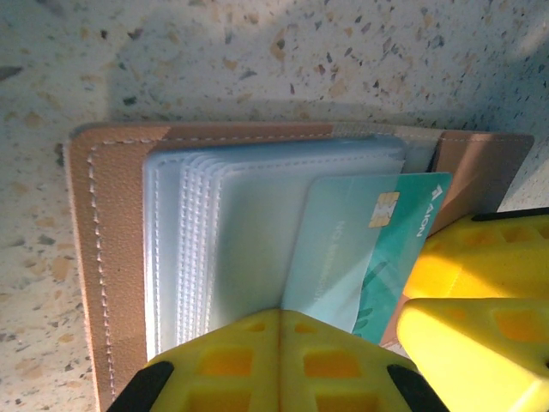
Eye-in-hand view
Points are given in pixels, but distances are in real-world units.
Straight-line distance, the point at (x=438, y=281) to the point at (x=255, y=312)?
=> 0.074 m.
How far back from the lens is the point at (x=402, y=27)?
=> 0.086 m.
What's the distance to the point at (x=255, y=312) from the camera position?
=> 0.085 m.
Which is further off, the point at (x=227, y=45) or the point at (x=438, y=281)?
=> The point at (x=438, y=281).
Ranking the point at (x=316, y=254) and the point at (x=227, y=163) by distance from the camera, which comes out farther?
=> The point at (x=316, y=254).
